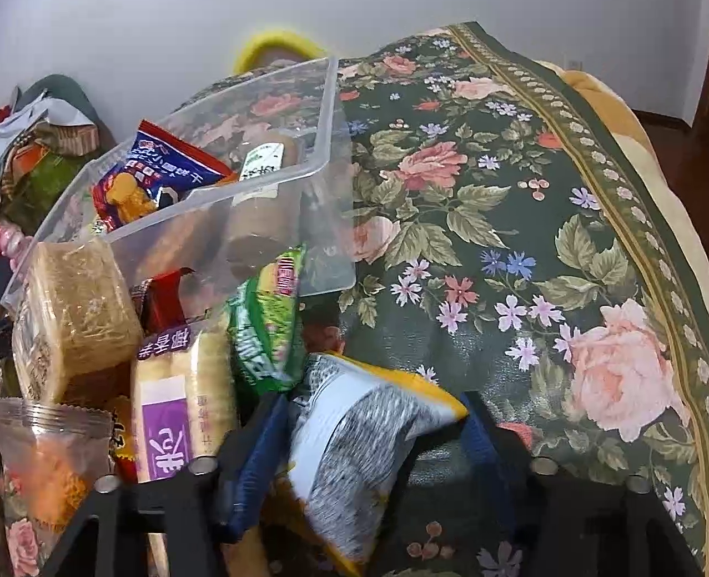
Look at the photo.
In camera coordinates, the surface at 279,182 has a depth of 11 centimeters.
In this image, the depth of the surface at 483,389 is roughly 11 centimeters.
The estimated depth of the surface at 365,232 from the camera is 18 centimeters.
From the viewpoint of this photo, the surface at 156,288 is 13 centimeters away.
